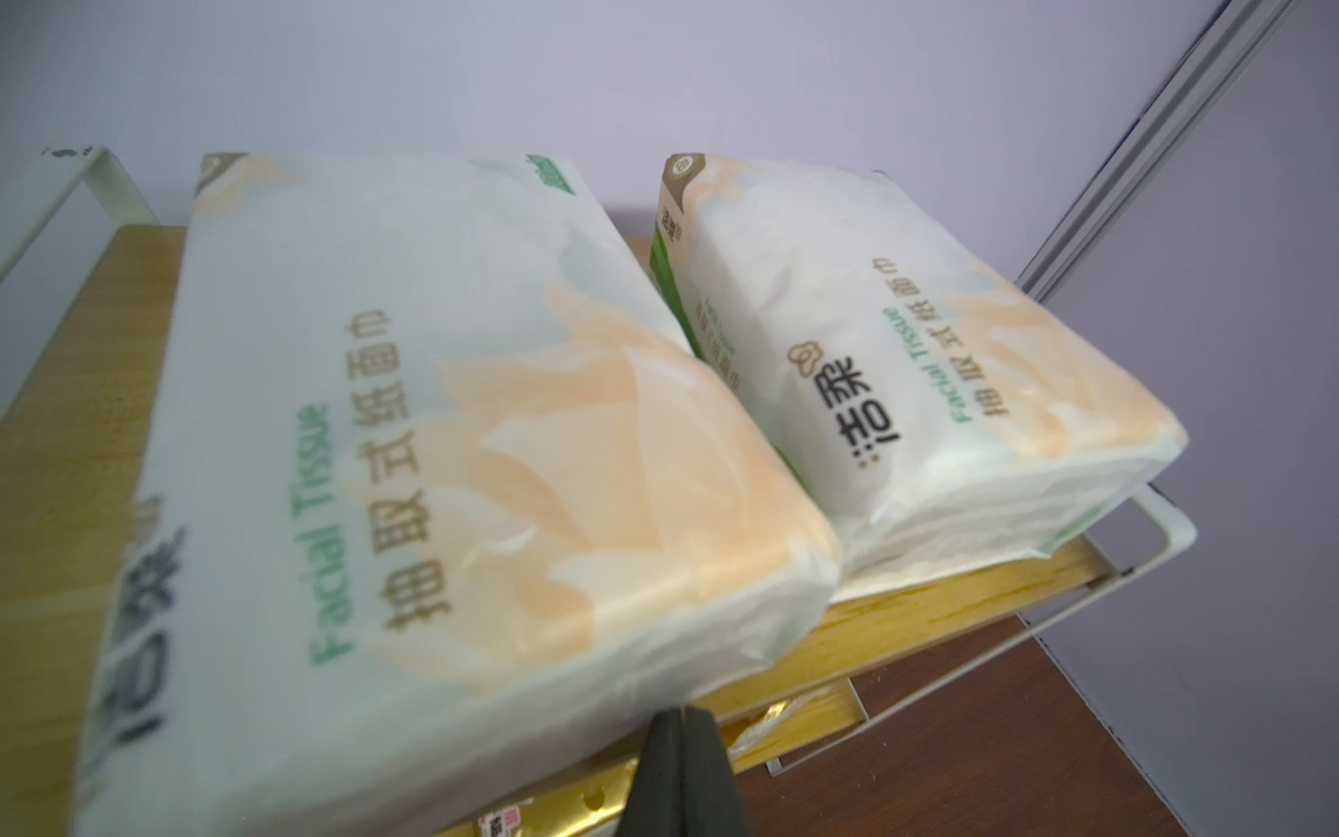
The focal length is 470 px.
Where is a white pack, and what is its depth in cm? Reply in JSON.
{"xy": [481, 533], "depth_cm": 6.1}
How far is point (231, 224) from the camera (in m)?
0.092
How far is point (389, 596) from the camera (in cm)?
5.6
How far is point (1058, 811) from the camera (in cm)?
42.4
